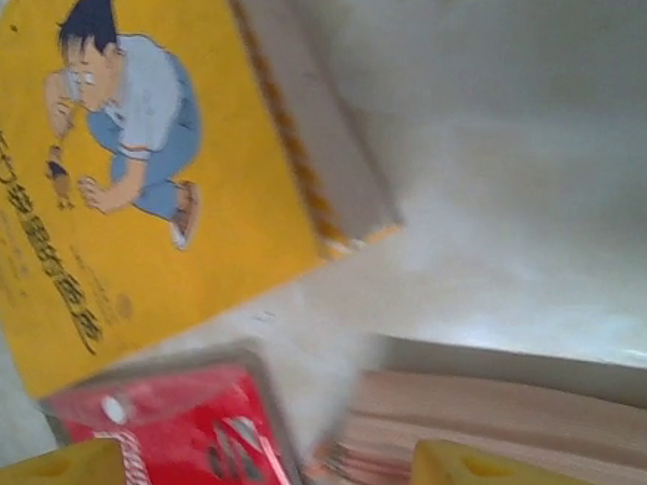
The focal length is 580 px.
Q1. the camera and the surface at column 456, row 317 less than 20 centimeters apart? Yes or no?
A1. Yes

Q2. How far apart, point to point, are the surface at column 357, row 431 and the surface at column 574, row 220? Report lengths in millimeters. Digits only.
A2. 76

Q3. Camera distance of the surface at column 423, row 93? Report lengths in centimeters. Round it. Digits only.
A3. 14

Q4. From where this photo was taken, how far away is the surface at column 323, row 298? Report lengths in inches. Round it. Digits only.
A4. 7

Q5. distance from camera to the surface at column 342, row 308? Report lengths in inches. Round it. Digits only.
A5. 7

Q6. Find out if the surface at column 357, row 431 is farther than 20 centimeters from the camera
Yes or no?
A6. No

